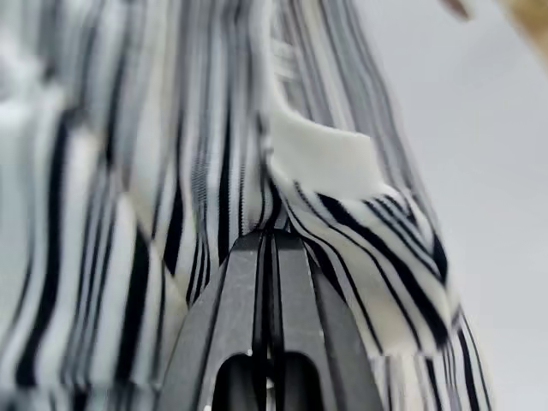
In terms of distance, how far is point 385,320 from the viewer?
0.083 metres

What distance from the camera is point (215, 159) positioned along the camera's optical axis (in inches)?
3.80

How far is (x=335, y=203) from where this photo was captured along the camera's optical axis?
0.268 feet

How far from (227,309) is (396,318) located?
0.055 metres

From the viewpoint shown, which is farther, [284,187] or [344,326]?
[284,187]

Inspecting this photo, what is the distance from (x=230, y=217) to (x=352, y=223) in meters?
0.040

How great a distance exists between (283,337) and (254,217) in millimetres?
43

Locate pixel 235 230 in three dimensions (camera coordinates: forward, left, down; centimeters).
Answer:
(9.0, 1.3, 0.4)

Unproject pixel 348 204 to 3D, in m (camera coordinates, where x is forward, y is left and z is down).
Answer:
(0.080, -0.024, -0.005)

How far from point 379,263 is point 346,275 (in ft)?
0.036

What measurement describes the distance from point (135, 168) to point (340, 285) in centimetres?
7.9

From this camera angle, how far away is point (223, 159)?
0.097 meters

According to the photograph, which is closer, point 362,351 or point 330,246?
point 362,351

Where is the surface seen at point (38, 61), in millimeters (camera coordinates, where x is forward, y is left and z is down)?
(92, 85, -58)

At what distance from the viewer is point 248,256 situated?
0.071 meters

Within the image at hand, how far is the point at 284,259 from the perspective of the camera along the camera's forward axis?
0.072m

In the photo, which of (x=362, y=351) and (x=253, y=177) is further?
(x=253, y=177)

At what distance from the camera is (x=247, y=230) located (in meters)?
0.090

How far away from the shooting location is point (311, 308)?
0.207 ft

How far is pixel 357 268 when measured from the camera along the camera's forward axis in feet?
0.272
